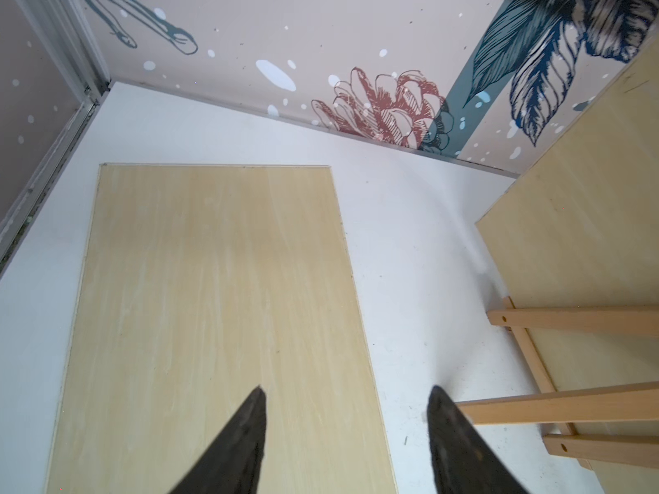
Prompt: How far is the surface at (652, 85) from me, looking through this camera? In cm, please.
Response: 17.3 cm

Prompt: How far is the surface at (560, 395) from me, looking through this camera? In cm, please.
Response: 22.6 cm

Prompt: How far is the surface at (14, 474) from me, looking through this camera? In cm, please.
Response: 24.5 cm

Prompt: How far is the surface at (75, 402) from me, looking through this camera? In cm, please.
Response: 26.9 cm

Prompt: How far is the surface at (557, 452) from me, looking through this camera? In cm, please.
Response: 32.1 cm

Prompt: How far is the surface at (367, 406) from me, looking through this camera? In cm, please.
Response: 31.2 cm

